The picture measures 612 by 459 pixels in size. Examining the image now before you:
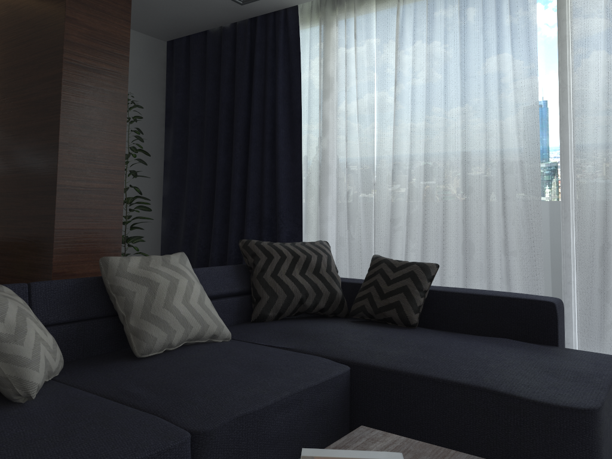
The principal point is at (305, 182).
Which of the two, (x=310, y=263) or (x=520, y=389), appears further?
(x=310, y=263)

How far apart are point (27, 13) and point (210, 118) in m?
1.66

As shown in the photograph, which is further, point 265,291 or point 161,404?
point 265,291

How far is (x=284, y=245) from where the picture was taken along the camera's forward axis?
3050 millimetres

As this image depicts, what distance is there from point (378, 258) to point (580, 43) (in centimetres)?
168

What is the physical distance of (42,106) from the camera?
3205 millimetres

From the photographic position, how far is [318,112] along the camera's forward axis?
164 inches

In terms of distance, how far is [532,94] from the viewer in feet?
10.4

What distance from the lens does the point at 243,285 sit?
9.53ft

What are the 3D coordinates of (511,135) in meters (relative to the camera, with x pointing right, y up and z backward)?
(1.27, 0.29, -3.27)

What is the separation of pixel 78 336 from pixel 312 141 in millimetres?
2439

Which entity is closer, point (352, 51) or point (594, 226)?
point (594, 226)

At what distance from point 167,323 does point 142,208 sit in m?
2.18

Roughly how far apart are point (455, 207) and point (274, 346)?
168 centimetres

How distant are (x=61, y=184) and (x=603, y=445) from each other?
2.88 m

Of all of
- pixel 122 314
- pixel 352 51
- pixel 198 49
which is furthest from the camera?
pixel 198 49

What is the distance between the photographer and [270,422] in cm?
163

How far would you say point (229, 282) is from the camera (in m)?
2.84

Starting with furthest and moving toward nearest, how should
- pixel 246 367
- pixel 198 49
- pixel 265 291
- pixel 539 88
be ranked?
1. pixel 198 49
2. pixel 539 88
3. pixel 265 291
4. pixel 246 367

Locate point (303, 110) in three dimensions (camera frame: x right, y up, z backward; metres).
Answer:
(-0.02, 0.57, -4.20)

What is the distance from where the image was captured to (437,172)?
3.53 meters

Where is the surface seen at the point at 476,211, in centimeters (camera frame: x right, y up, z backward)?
(109, -19, -336)

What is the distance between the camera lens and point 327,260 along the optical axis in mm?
3073
